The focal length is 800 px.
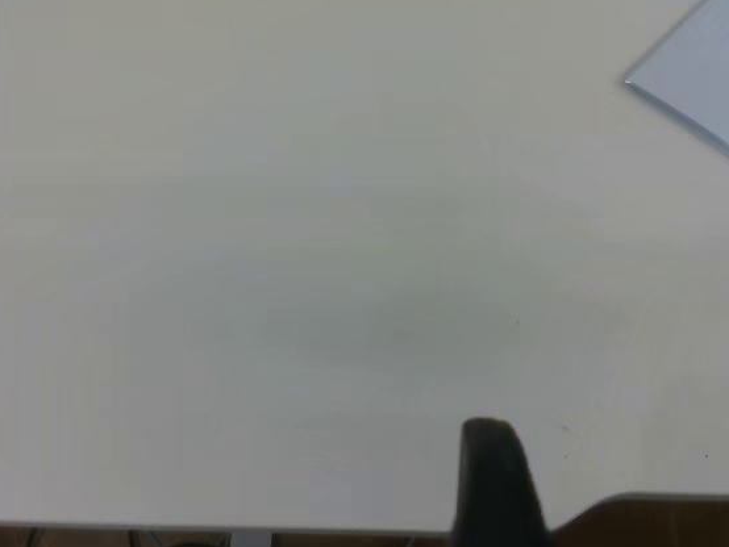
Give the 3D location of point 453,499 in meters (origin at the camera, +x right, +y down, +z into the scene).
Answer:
(0.050, 0.127, 0.451)

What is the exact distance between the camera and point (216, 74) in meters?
0.599

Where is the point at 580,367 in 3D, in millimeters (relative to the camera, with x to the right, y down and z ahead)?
(130, 57, 484)

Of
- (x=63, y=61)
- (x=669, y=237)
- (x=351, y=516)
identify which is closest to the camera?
(x=351, y=516)

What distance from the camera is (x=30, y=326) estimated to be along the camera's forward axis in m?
0.512

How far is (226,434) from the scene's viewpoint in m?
0.475

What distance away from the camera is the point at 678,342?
489mm

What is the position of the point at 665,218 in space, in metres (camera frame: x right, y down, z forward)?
(0.195, -0.035, 0.528)

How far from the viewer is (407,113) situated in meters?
0.576

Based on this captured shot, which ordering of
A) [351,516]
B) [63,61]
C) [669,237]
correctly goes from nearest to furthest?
[351,516]
[669,237]
[63,61]

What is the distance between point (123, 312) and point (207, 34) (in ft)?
0.763

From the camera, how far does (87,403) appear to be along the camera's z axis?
1.599ft

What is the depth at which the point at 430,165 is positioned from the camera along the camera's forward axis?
555mm

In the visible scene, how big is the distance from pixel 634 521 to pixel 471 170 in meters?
1.019

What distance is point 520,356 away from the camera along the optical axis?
1.605 feet

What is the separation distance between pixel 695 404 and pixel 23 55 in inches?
20.80

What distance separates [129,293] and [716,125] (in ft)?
1.338

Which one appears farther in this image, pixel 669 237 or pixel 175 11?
pixel 175 11

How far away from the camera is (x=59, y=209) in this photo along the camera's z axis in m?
0.551

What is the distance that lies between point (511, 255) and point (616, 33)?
20.3cm

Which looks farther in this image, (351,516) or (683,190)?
(683,190)

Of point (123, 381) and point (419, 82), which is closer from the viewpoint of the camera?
point (123, 381)

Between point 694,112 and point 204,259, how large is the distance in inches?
13.68
